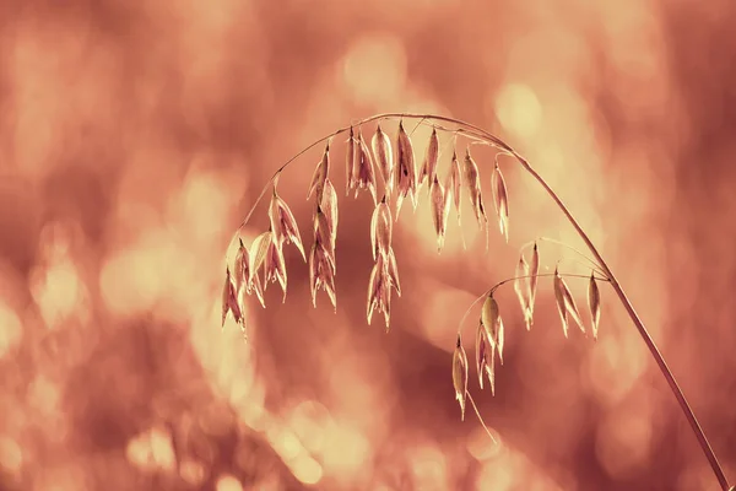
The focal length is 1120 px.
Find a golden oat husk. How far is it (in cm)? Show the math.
Pixel: (460, 376)
Opposite edges: (458, 334), (461, 420)
Size in the image = sqrt((461 - 458)^2 + (420 - 334)^2) = 86 px
Physical size: about 2.4 cm
Distance = focal length * physical size / size in the image = 1120 * 2.4 / 86 = 31.3 cm
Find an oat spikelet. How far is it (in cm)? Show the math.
Pixel: (475, 192)
Opposite edges: (466, 149), (487, 248)
Size in the image = sqrt((487 - 466)^2 + (248 - 149)^2) = 101 px
Physical size: about 2.8 cm
Distance = focal length * physical size / size in the image = 1120 * 2.8 / 101 = 31.0 cm
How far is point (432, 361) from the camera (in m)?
0.395
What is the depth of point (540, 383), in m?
0.394
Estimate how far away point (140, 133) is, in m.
0.397
